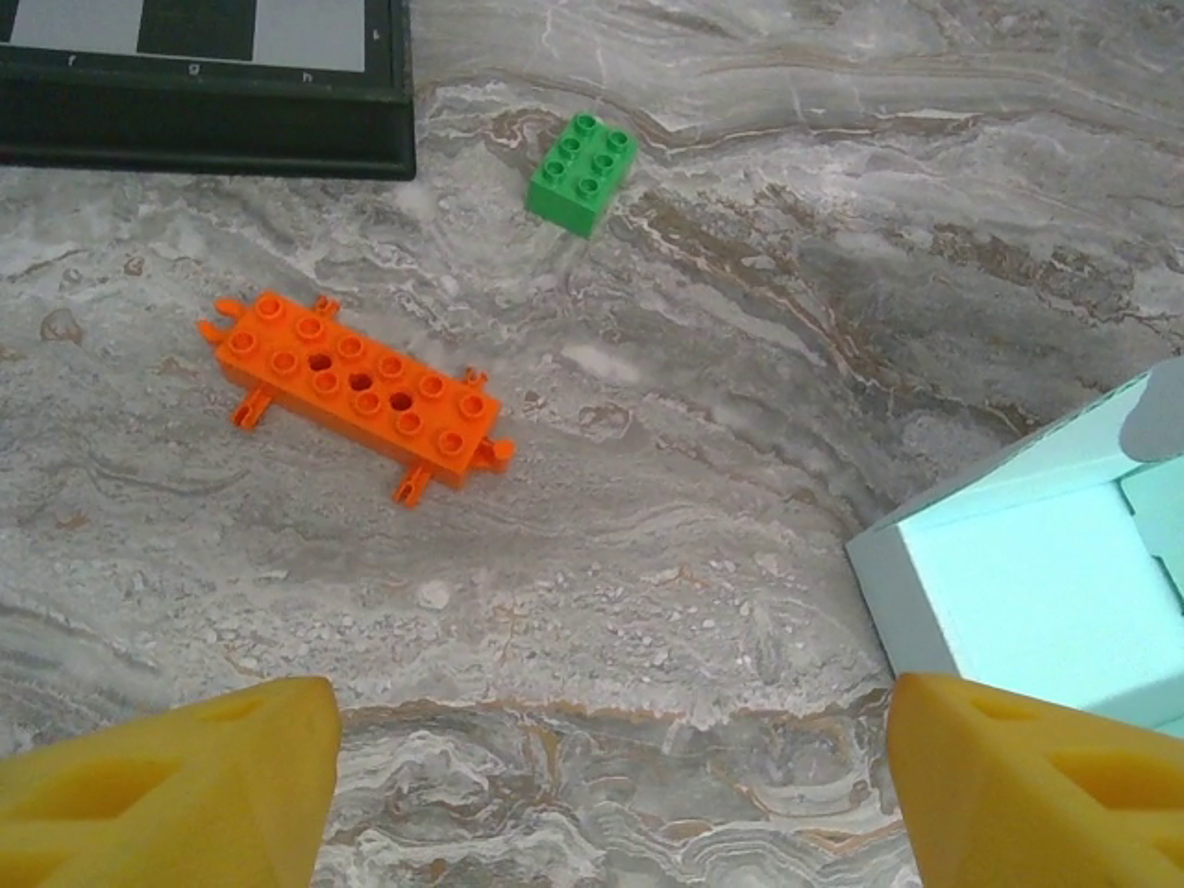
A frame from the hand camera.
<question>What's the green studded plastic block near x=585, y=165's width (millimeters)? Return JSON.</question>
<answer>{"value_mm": 33}</answer>
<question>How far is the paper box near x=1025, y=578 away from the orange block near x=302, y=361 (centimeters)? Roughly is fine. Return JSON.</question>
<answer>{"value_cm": 30}</answer>
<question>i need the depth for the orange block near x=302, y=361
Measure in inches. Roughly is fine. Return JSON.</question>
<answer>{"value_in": 10}</answer>
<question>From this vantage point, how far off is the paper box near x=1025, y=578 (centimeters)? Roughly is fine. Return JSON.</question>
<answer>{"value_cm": 30}</answer>
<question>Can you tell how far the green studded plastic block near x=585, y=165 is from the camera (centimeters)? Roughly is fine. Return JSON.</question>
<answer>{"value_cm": 32}</answer>
